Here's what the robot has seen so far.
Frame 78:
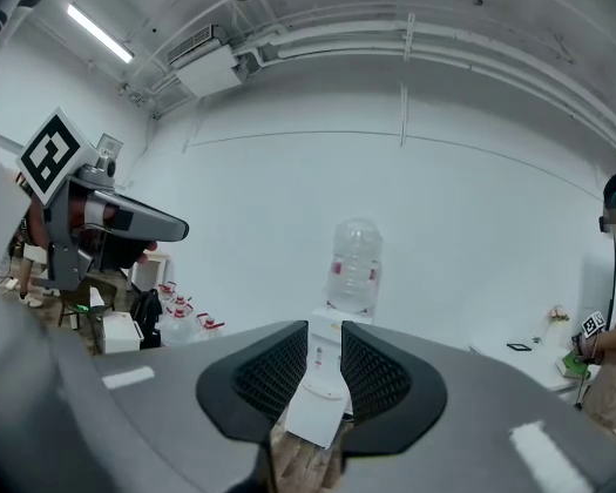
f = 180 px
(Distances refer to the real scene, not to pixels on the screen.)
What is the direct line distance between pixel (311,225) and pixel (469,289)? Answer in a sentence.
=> My estimate is 109.2 cm.
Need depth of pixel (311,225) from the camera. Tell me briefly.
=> Somewhere near 118.8 cm.
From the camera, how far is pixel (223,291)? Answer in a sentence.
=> It's 136.1 cm away.
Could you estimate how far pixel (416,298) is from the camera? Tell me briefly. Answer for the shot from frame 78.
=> Depth: 90.7 cm.
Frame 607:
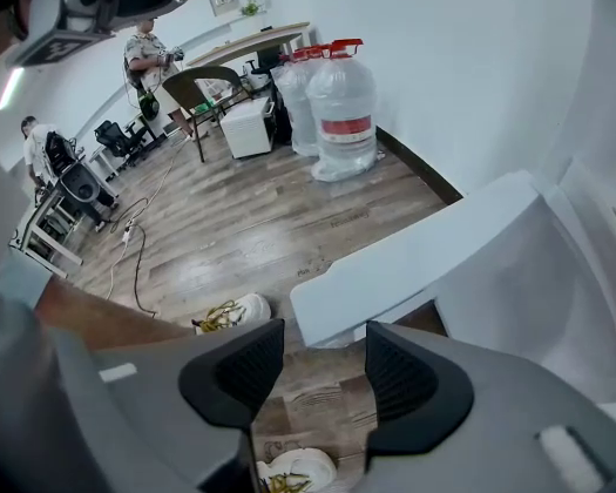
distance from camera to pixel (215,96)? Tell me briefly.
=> Maybe 93.4 cm.
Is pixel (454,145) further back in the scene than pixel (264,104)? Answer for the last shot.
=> No
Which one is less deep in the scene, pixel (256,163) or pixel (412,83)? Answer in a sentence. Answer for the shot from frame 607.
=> That's pixel (412,83).
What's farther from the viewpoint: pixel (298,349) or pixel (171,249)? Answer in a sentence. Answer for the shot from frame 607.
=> Pixel (171,249) is further.
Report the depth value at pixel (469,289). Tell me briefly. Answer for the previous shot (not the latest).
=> Somewhere near 79.7 cm.
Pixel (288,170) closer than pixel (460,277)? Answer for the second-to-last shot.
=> No
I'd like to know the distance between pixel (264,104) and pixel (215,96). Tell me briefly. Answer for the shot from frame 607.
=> Looks like 46.5 cm.
